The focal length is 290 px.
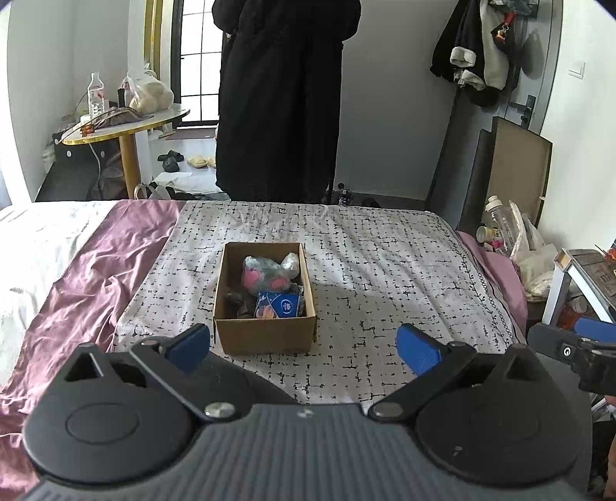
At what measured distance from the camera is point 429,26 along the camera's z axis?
1.134m

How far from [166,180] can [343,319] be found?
1.888 m

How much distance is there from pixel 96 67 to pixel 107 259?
148.6 cm

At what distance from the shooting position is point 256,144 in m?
1.021

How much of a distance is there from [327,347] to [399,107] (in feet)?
5.238

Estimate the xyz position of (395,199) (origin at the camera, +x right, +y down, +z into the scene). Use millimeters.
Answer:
(648, -411, 1927)

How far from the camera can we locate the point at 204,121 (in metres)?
3.003

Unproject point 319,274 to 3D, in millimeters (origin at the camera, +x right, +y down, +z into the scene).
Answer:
(36, 37, 653)

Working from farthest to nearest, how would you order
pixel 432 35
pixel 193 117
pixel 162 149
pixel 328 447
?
pixel 193 117 > pixel 162 149 > pixel 432 35 > pixel 328 447

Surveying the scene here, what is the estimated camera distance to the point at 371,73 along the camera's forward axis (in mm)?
1393

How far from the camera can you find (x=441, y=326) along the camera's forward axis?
21.33 inches

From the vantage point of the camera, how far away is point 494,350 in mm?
487

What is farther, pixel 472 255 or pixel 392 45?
pixel 392 45

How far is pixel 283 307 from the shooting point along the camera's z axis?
0.479m

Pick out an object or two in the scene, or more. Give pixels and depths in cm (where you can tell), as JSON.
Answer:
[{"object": "purple sheet", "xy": [96, 262], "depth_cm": 59.4}, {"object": "blue packet", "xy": [278, 305], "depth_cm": 48.1}, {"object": "cardboard box", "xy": [265, 328], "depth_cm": 41.2}, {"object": "round gold-edged table", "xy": [126, 127], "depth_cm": 76.1}, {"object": "water bottle", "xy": [96, 93]}, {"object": "pink-and-grey plush toy", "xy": [265, 276], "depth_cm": 50.7}]

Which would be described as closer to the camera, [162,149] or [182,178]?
[182,178]

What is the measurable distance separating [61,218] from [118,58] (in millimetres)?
1164

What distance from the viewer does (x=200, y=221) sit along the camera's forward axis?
778 mm
